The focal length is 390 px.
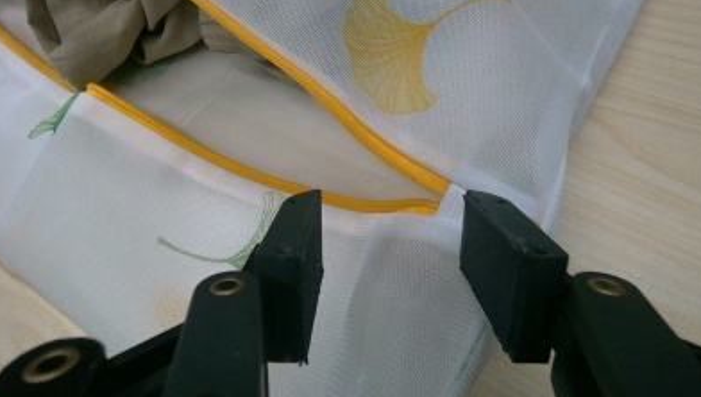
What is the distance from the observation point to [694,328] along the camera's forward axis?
120mm

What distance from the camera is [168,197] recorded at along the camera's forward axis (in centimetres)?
17.1

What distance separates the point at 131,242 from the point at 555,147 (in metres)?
0.178

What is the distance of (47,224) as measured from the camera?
175 mm

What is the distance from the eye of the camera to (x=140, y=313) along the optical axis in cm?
14.9

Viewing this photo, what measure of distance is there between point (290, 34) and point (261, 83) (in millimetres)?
43

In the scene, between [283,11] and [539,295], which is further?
[283,11]

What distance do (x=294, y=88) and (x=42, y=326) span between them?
143mm

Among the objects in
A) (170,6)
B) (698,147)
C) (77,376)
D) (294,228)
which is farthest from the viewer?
(170,6)

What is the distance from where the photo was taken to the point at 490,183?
5.47 inches

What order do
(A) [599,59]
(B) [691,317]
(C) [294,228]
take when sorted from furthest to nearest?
(A) [599,59]
(B) [691,317]
(C) [294,228]

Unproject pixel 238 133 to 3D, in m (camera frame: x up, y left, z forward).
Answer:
(0.030, 0.052, 0.181)

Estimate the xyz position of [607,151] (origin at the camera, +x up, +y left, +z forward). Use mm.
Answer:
(19, -103, 153)

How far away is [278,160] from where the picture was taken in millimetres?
171

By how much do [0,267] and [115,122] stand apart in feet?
0.262

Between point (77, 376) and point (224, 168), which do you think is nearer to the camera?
point (77, 376)

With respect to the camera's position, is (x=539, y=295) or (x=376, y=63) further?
(x=376, y=63)

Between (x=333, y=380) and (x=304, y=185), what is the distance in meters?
0.076

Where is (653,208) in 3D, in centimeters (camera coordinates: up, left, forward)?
(-0.4, -11.2, 13.9)

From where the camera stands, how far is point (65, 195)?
181mm

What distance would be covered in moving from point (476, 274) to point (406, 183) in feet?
0.217

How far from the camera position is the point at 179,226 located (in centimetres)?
16.4

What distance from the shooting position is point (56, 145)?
197 millimetres
